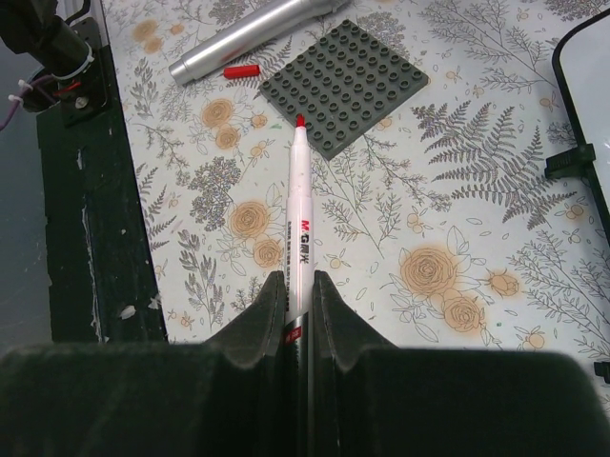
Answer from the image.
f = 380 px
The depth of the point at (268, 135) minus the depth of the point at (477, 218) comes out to eighty-eight millimetres.
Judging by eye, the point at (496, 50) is three hundred sixty-three millimetres from the camera.
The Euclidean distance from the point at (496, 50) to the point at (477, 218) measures one hundred eighty-one millimetres.
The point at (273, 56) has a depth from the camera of four hundred thirty-eight millimetres.
